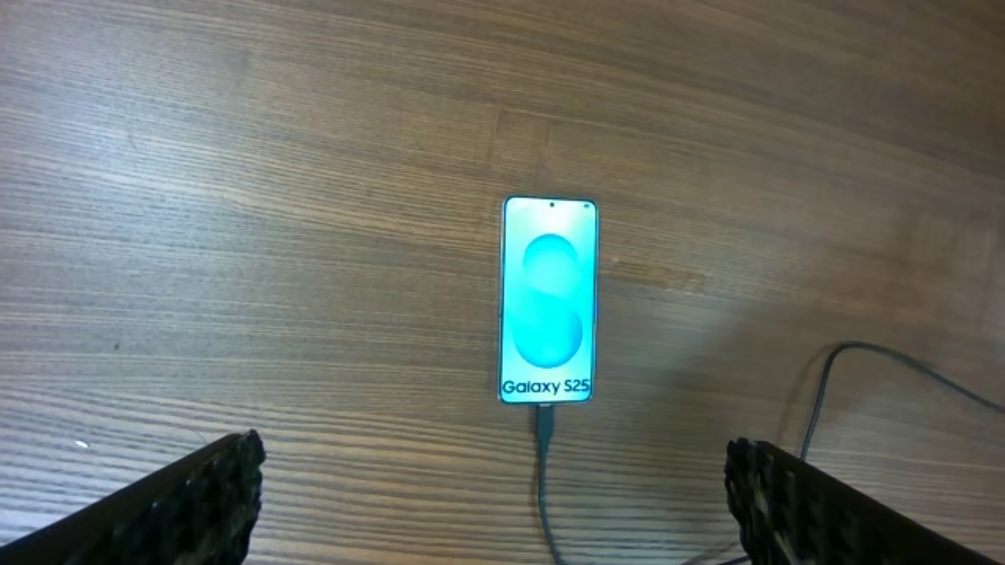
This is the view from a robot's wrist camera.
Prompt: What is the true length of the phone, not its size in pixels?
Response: The object referred to as the phone is roughly 144 mm long.

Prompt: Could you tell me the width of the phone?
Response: Side to side, the width of the phone is about 70 mm.

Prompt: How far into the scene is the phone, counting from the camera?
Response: The camera sees the phone at a depth of 357 mm.

